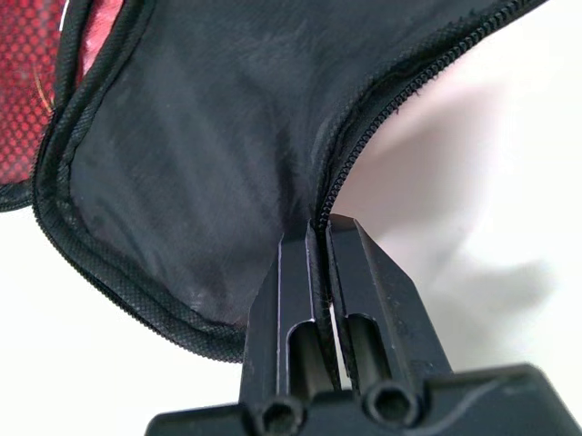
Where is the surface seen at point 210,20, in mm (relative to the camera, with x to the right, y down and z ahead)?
(-26, -68, 122)

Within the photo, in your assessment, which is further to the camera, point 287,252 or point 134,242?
point 134,242

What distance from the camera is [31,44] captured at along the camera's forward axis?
15.1cm

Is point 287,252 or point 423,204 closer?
point 287,252

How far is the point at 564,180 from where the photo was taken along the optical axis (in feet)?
0.439

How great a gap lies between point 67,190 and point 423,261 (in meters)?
0.133

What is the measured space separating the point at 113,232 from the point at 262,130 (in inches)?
2.45

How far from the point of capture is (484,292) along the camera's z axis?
0.129m

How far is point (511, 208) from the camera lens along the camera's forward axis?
13.3 cm

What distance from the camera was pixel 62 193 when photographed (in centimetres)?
13.0

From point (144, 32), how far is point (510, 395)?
0.146 meters

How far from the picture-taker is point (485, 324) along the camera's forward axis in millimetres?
127

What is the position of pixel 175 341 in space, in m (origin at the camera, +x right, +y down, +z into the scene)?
(-0.033, 0.038, 0.108)

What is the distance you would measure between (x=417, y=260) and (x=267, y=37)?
0.306 ft

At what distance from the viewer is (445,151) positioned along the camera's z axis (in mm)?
135

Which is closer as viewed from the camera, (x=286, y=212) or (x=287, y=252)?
(x=287, y=252)

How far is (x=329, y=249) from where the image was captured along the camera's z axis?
0.260ft

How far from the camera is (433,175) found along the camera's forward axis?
134mm

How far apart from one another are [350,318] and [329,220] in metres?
0.032

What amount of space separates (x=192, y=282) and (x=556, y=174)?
13.9 cm

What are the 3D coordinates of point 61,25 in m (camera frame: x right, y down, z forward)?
(-0.085, -0.072, 0.133)
